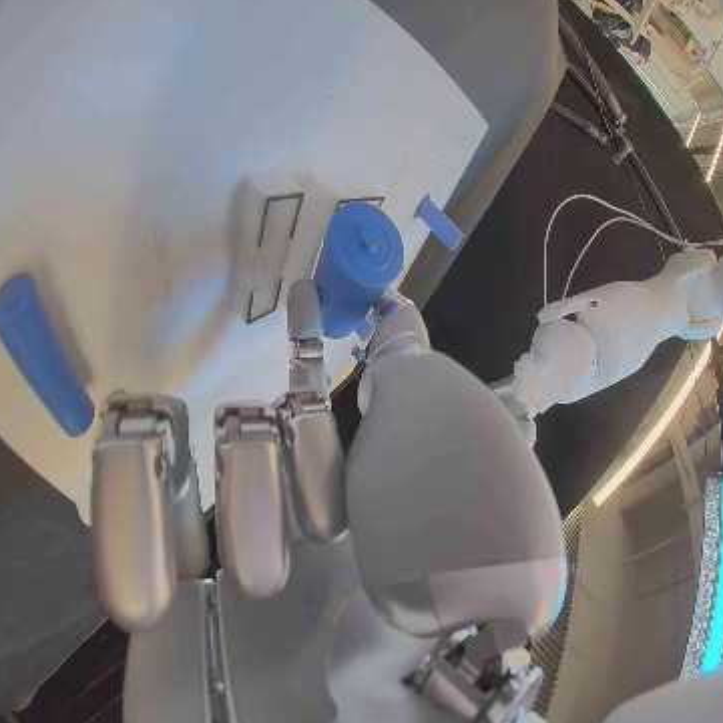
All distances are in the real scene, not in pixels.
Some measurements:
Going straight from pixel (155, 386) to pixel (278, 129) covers 10.4 cm.
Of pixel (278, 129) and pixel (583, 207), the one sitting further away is pixel (583, 207).
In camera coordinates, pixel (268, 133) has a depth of 7.8 cm.
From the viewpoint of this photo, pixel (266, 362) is 18.8 cm away.
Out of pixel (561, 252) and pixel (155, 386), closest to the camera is pixel (155, 386).
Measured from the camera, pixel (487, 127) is 22.7 cm away.
